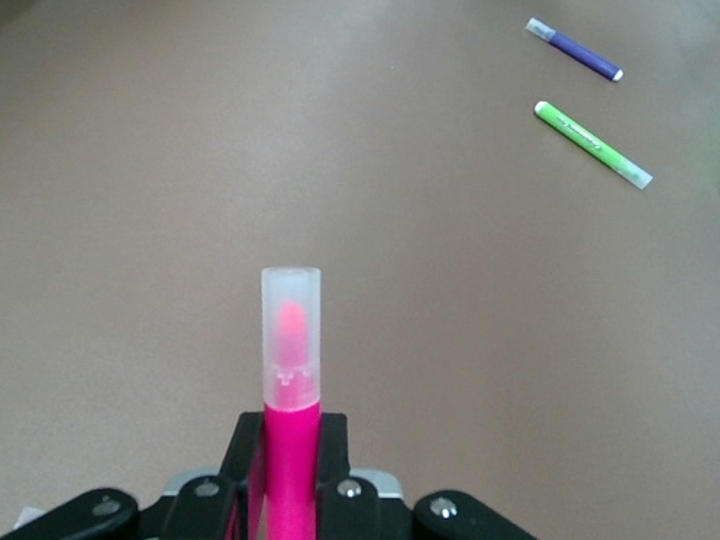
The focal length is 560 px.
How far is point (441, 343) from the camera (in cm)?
35.0
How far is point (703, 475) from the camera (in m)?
0.339
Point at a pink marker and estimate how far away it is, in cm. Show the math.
Position in the image: (290, 287)
Endpoints: (265, 422), (319, 422)
Apparent size = 319 - 265 = 54 px
True size ≈ 1.4 cm
Distance from the camera = focal length × true size / apparent size = 560 × 1.4 / 54 = 14.5 cm
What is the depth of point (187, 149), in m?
0.400
